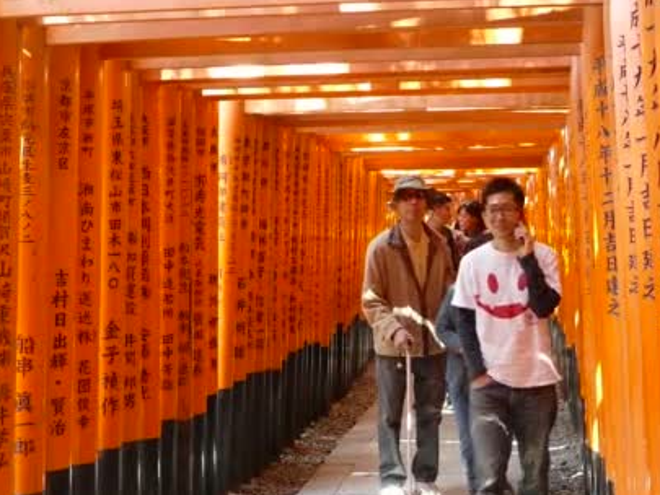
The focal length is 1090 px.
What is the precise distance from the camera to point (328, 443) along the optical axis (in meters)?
9.32

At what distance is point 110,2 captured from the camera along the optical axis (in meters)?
4.24

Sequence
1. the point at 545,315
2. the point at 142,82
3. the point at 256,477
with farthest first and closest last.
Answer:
1. the point at 256,477
2. the point at 142,82
3. the point at 545,315

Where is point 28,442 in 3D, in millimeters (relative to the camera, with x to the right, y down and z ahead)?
(-1233, 797, 4491)

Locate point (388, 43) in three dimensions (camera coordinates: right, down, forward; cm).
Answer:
(28, -96, 512)

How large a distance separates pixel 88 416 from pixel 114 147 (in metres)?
1.27

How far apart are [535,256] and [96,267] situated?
1.97 metres

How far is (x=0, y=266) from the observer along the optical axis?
4.25 metres

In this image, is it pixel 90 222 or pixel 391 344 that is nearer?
pixel 90 222

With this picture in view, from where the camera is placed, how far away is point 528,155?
12077mm

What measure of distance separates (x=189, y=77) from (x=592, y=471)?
2.94m

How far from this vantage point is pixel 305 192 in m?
9.48

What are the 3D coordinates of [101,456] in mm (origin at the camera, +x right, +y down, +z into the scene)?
(-1088, 999, 5226)

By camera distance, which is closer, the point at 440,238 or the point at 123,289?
the point at 123,289

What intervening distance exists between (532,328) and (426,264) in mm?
1953

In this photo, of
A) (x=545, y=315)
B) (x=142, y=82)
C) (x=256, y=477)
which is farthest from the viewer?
(x=256, y=477)

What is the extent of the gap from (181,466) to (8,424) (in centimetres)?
203

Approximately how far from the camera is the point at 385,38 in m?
5.11

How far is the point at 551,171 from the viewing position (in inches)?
444

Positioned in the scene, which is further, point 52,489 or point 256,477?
point 256,477

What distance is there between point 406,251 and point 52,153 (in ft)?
8.00

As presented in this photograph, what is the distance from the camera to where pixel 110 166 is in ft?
17.1

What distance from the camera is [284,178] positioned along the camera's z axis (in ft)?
28.4
